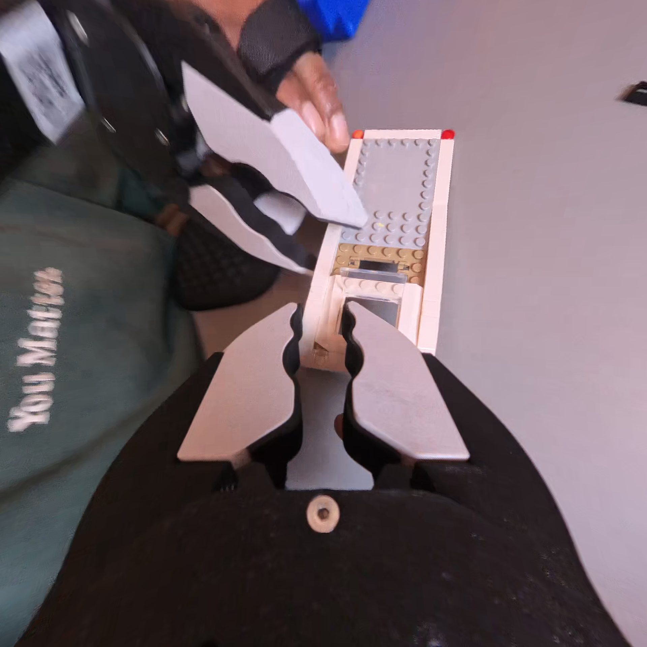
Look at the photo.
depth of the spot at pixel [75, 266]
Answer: Around 26.1 cm
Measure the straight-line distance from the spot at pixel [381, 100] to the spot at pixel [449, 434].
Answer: Around 25.0 cm
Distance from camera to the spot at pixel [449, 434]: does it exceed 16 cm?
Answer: Nope
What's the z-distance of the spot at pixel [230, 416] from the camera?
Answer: Around 7.2 cm
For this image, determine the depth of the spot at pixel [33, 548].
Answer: Around 19.6 cm
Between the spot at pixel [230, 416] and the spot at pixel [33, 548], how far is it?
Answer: Around 26.1 cm
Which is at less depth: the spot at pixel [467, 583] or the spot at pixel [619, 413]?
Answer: The spot at pixel [467, 583]
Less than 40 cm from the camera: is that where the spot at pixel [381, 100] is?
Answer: Yep
